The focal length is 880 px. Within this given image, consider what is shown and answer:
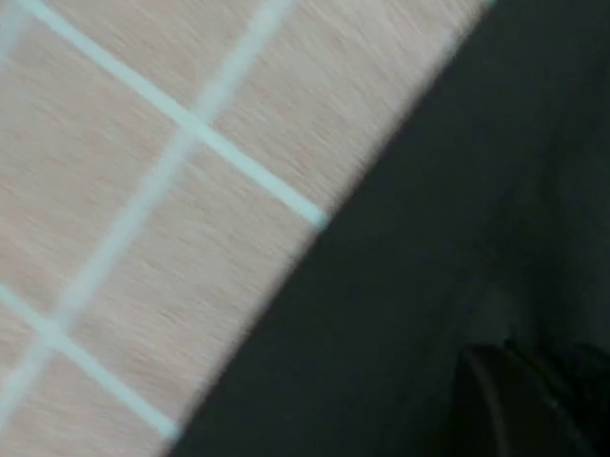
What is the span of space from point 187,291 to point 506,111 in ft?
0.201

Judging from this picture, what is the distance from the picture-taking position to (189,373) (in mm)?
155

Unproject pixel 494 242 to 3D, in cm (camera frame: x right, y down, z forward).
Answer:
(3.0, 0.2, 14.8)

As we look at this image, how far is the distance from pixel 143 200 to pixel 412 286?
0.049 metres

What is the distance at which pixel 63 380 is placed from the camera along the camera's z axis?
0.157m

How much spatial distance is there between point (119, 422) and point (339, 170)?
60mm

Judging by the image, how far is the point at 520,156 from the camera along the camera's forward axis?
0.482 feet

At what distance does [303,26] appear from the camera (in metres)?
0.150

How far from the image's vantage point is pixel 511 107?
14.7 centimetres

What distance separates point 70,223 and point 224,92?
0.120 ft

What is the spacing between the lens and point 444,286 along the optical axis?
0.149 meters

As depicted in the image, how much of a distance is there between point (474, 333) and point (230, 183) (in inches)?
1.87

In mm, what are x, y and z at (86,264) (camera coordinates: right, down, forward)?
(-39, 7, 156)

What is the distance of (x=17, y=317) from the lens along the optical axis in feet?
0.517

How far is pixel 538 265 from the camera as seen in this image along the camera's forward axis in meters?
0.147

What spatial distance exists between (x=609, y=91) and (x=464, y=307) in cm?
4.1

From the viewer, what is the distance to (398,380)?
0.494 ft

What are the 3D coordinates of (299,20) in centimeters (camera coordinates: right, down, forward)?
(-0.1, -3.5, 15.0)
